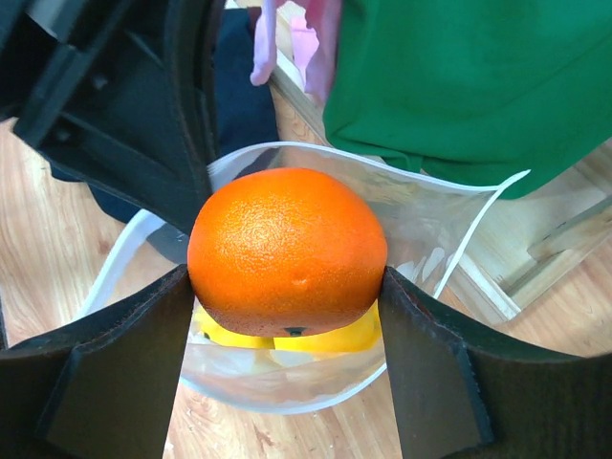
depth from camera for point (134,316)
0.092 metres.
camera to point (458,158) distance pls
0.409 metres.
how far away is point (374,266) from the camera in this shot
0.131 metres.
